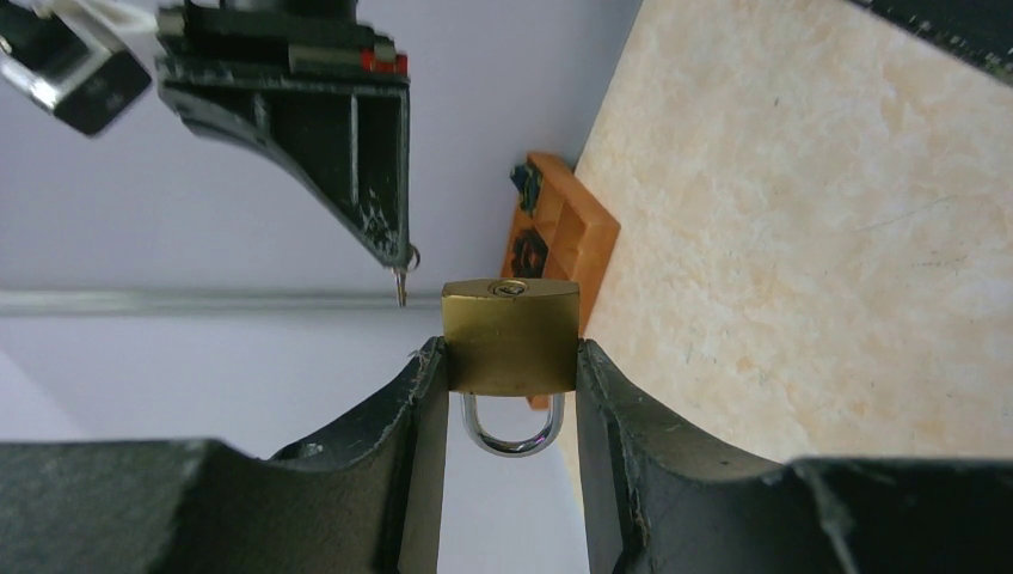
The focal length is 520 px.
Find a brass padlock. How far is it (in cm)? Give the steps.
Position in the image: (511, 317)
Edges: (444, 337), (577, 337)
Size in the image = 577 − 444 = 133 px
True size ≈ 3.5 cm
Distance from the camera = focal length × true size ÷ size in the image = 520 × 3.5 ÷ 133 = 13.7 cm
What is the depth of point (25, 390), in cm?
72.6
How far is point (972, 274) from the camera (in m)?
0.315
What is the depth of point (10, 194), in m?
0.712
